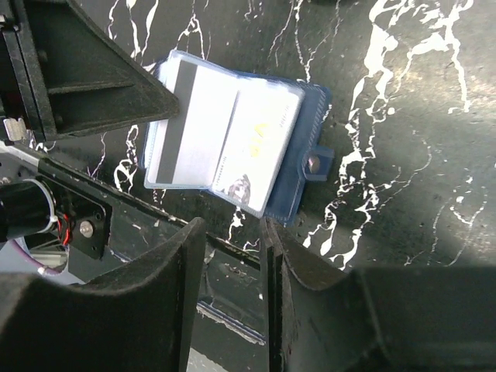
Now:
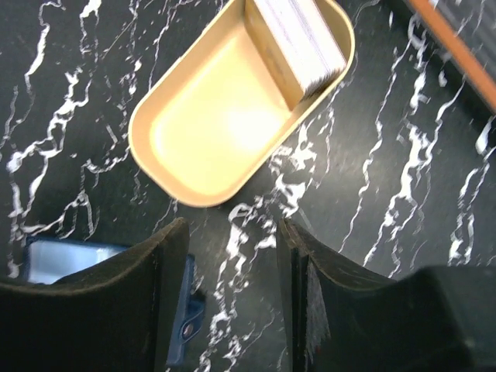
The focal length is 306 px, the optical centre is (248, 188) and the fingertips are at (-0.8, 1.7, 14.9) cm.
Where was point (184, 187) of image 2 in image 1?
out of view
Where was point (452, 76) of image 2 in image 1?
out of view
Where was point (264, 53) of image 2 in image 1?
out of view
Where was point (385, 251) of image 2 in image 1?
out of view
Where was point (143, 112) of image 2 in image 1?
out of view
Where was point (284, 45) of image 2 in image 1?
out of view
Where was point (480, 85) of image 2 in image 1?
out of view
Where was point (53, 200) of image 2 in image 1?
[166, 32]
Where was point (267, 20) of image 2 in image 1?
out of view
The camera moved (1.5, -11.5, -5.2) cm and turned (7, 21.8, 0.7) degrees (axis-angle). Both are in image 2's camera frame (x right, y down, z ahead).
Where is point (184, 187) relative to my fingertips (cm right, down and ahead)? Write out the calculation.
In image 1: out of view, so can't triangulate
Depth by eye ≈ 27.1 cm
Right of the camera = (x - centre x) * depth / focal length = (184 - 248) * 27.1 / 306 = -5.7 cm
Down from the camera = (y - centre y) * depth / focal length = (187 - 188) * 27.1 / 306 = -0.1 cm
From the fingertips = (right, down, depth) - fingertips = (-5.7, -0.1, 27.1) - (-0.8, 1.7, 14.9) = (-4.9, -1.8, 12.2) cm
Between the fingers? no
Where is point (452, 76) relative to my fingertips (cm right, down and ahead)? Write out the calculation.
In image 1: out of view, so can't triangulate
Depth by eye ≈ 26.5 cm
Right of the camera ≈ 18.0 cm
Down from the camera ≈ -9.9 cm
From the fingertips = (right, down, depth) - fingertips = (18.0, -9.9, 26.5) - (-0.8, 1.7, 14.9) = (18.8, -11.6, 11.6) cm
Between the fingers? no
